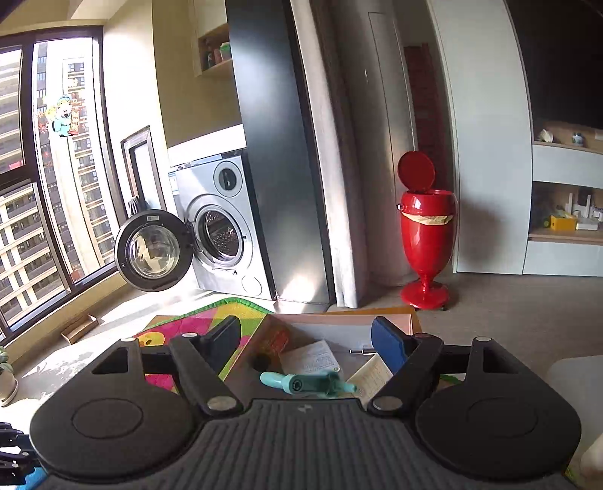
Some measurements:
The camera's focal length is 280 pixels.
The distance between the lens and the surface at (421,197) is 1.05 m.
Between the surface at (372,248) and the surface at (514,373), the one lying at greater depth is the surface at (372,248).
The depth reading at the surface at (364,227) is 1.39 m.
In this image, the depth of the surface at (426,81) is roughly 1.35 m.
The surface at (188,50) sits 1.47 m from the camera.
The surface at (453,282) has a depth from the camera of 1.42 m.
